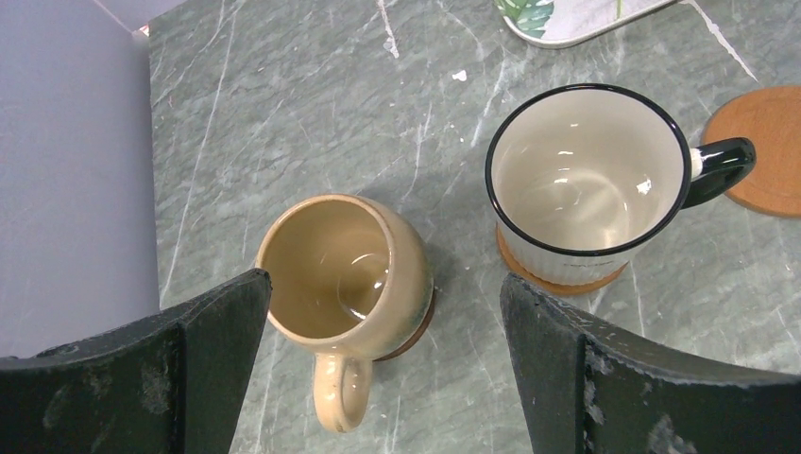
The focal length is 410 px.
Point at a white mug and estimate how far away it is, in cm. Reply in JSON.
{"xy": [596, 172], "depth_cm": 25.6}
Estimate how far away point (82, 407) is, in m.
0.062
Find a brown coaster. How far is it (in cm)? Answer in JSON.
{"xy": [760, 115], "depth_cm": 26.5}
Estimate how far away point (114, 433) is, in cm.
7.0
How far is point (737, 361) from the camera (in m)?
0.234
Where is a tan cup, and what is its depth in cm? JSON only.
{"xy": [340, 255], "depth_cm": 28.9}
